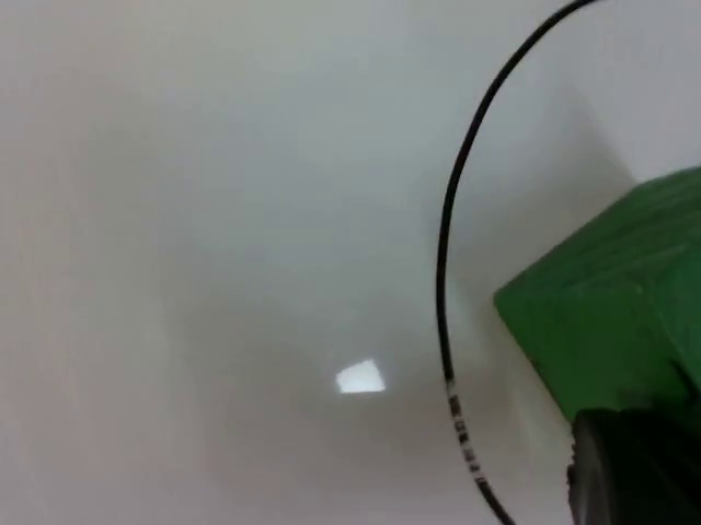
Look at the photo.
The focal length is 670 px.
1. Is point 62,133 less than 200 mm away from where the picture was taken?
Yes.
2. What's the depth to point 381,440? Roughly is fine.
Around 144 mm.
3. Compute the depth of point 547,476 in camera coordinates. Roughly is fine.
Around 152 mm.
4. 100 mm: is point 507,187 farther than that from the camera?
Yes.
5. Estimate depth: point 666,73. Roughly is fine.
Around 168 mm.
6. If you stretched a string from point 381,440 straight to point 14,282, how long would it be? Roughly is fine.
Around 80 mm.
7. Is point 112,184 less than 200 mm out from the lens?
Yes.
8. Point 112,184 is how far from point 547,476? Roughly is fine.
Around 113 mm.
